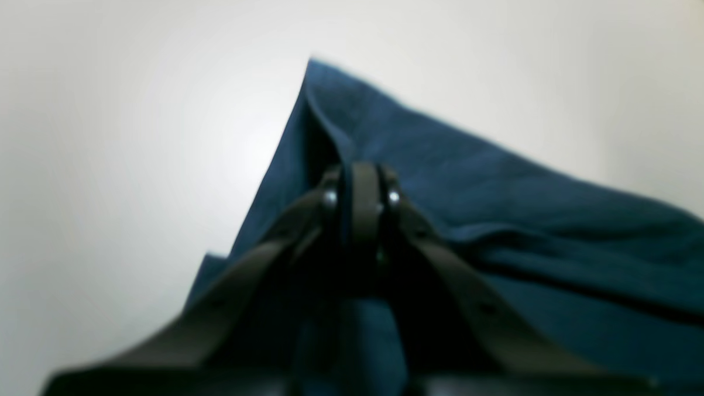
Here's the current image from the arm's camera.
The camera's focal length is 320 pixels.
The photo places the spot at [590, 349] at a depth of 17 centimetres.
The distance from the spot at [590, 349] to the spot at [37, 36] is 34 centimetres.
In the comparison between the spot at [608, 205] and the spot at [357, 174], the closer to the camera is the spot at [357, 174].
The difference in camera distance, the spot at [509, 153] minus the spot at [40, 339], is 7 centimetres.
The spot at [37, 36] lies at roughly 17 centimetres from the camera.
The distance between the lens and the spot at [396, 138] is 18 centimetres.
